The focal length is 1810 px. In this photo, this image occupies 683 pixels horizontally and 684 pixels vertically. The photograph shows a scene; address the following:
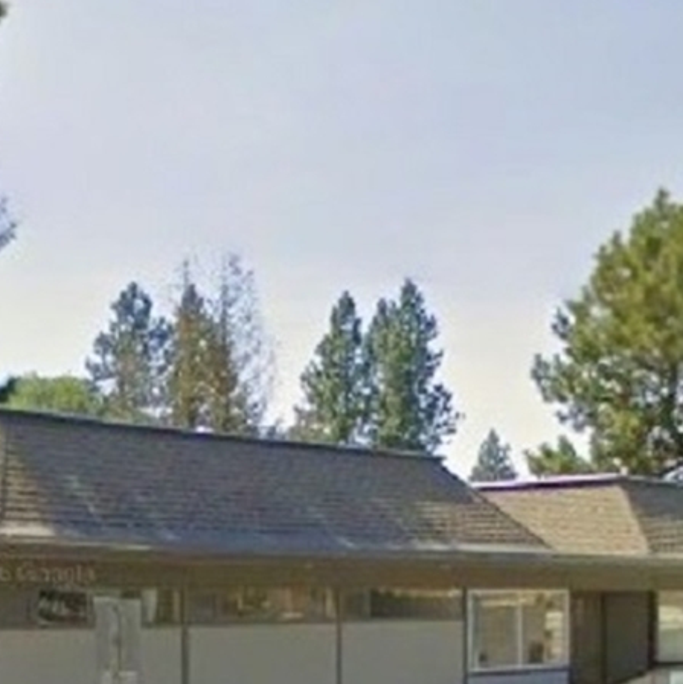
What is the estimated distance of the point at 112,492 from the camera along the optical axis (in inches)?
753

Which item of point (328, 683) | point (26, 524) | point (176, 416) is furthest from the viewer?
point (176, 416)

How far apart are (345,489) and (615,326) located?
20.2m

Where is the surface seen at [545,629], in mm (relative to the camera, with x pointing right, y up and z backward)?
(2758, -3913, -24593)

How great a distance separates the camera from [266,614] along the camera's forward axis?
65.4 ft

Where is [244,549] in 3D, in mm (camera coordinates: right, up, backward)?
(-999, -2144, -18588)

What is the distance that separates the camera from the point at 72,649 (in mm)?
17538

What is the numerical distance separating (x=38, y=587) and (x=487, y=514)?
870 centimetres

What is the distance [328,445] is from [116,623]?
411 inches

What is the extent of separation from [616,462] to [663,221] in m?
5.67

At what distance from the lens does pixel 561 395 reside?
43427mm

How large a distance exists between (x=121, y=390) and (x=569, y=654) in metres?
43.2

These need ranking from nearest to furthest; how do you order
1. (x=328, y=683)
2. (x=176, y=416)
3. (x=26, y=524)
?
(x=26, y=524)
(x=328, y=683)
(x=176, y=416)

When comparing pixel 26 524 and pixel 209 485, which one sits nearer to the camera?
pixel 26 524

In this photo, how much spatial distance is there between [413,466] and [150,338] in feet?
172

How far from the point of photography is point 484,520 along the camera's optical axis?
79.5ft

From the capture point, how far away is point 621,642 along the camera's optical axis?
26.1 m

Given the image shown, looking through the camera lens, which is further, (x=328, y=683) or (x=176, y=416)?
(x=176, y=416)

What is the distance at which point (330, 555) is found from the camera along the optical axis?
1962 cm

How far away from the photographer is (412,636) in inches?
868

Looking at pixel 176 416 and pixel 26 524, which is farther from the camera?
pixel 176 416

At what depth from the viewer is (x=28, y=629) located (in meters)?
17.2

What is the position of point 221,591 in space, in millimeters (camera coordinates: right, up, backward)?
(-1295, -2710, -19454)
